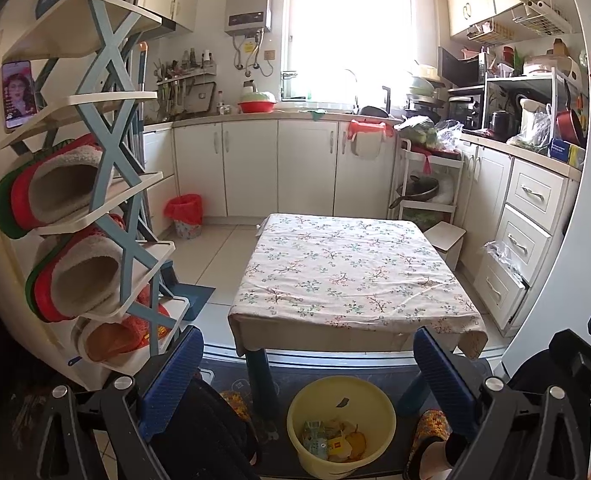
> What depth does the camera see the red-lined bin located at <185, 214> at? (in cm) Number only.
159.5
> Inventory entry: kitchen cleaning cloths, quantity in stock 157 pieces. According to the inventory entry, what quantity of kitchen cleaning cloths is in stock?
The quantity in stock is 157 pieces.
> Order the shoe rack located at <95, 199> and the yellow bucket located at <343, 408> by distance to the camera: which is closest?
shoe rack
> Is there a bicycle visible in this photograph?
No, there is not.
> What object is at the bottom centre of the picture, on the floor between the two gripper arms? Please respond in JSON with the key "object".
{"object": "yellow bucket"}
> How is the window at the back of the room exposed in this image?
Overexposed, almost pure white.
